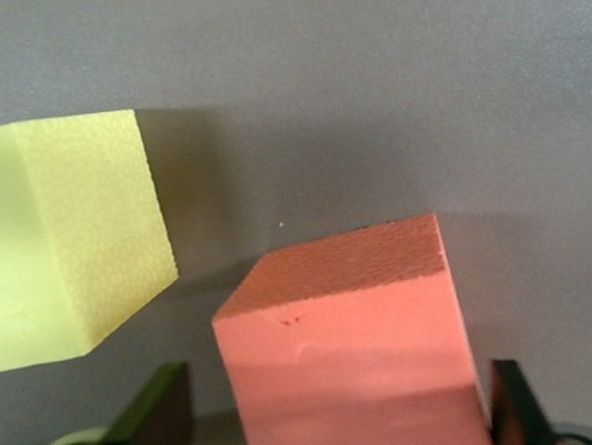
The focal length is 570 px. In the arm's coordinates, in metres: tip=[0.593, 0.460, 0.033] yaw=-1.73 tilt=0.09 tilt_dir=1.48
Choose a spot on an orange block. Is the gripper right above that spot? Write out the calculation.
Orange block: pixel (345, 373)
Where the gripper would land: (339, 376)
Error right in the picture ≈ 0.005 m
Error up in the picture ≈ 0.014 m
Picture right, in the arm's axes = (cos(yaw), sin(yaw)) = (cos(-1.73), sin(-1.73)) = (-0.159, -0.987)
Picture up, in the arm's axes = (-sin(yaw), cos(yaw)) = (0.987, -0.159)
Move = error right * picture right + error up * picture up = 0.005 * (-0.159, -0.987) + 0.014 * (0.987, -0.159) = (0.013, -0.007) m
Goal = tip + move = (0.593, 0.460) + (0.013, -0.007) = (0.606, 0.453) m
Distance to move = sqrt(0.013^2 + (-0.007)^2) = 0.015 m
Lined up (within 0.02 m)? 0.015 < 0.02, so yes
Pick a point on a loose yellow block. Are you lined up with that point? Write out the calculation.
Loose yellow block: pixel (21, 248)
Where the gripper would land: (339, 376)
Error right in the picture ≈ -0.073 m
Error up in the picture ≈ 0.045 m
Picture right, in the arm's axes = (cos(yaw), sin(yaw)) = (cos(-1.73), sin(-1.73)) = (-0.159, -0.987)
Picture up, in the arm's axes = (-sin(yaw), cos(yaw)) = (0.987, -0.159)
Move = error right * picture right + error up * picture up = -0.073 * (-0.159, -0.987) + 0.045 * (0.987, -0.159) = (0.056, 0.065) m
Goal = tip + move = (0.593, 0.460) + (0.056, 0.065) = (0.649, 0.525) m
Distance to move = sqrt(0.056^2 + 0.065^2) = 0.086 m
Lined up (within 0.02 m)? 0.086 >= 0.02, so no
